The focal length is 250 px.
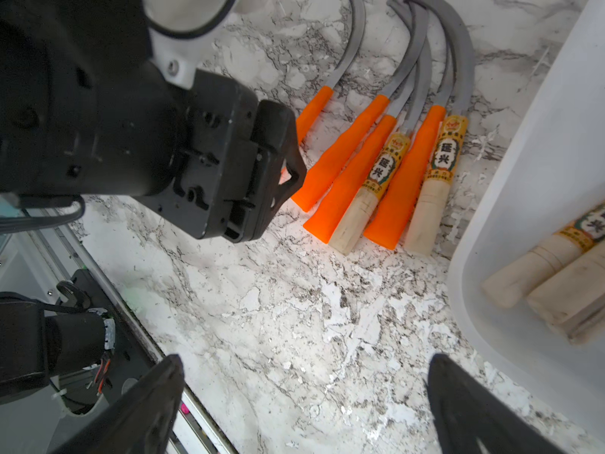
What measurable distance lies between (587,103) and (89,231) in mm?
616

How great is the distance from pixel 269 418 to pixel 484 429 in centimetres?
24.9

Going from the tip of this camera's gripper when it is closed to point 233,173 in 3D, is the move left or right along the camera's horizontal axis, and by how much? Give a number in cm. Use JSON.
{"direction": "left", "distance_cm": 3.2}

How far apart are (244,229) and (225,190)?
2.3cm

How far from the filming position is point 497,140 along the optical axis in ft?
0.804

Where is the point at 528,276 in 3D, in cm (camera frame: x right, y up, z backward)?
(17.3, -3.5, -19.8)

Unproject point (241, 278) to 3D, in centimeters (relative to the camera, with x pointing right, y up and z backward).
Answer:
(-7.2, -5.7, -29.9)

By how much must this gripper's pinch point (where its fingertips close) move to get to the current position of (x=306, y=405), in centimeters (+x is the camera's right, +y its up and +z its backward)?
(0.5, -11.6, -15.9)

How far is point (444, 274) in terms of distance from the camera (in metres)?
0.239

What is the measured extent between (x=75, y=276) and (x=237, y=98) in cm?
41.4

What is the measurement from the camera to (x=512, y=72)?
0.822ft

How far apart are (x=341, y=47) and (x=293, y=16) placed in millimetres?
91

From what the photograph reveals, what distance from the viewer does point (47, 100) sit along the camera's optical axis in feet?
0.255

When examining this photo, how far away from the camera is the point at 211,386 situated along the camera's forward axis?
0.288 metres

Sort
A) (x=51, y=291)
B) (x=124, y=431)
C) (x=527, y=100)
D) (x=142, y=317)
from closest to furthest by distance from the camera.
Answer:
(x=124, y=431) < (x=527, y=100) < (x=142, y=317) < (x=51, y=291)

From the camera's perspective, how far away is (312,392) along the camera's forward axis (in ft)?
0.836

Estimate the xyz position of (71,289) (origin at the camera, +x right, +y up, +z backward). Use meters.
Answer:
(-0.323, -0.082, -0.349)

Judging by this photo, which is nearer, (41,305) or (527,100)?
(527,100)

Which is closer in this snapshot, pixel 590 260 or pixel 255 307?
pixel 590 260

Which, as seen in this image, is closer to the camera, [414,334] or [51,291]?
[414,334]

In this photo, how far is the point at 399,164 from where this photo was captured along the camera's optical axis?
258 millimetres

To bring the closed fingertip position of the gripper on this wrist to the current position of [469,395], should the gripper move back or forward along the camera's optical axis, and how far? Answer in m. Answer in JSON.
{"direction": "back", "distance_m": 0.020}

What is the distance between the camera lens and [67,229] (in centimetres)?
40.4

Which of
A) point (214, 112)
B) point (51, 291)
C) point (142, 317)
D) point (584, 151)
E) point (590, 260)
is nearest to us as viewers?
point (214, 112)

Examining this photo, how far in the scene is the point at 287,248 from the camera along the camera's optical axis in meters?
0.289

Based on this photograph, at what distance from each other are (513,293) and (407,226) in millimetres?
94

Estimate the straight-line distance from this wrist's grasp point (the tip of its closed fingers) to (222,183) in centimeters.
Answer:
8.0
